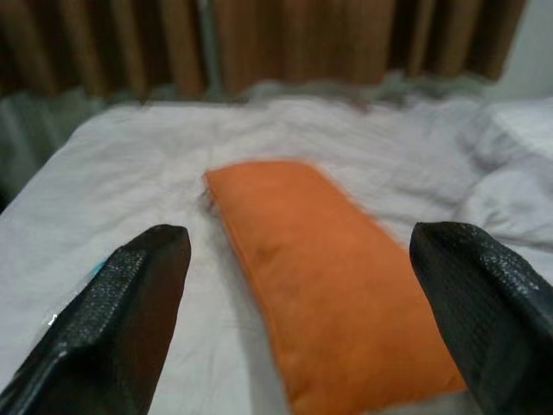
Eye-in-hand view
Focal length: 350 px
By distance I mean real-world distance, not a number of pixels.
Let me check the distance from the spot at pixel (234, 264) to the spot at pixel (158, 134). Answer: about 556 mm
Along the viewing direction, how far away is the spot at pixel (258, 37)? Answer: about 1015 mm
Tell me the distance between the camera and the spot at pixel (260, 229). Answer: about 452 mm
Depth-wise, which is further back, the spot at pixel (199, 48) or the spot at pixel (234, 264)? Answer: the spot at pixel (199, 48)
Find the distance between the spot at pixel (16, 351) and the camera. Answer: about 409 mm
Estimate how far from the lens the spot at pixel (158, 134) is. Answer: about 929 mm
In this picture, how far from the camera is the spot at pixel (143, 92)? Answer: about 1001 mm
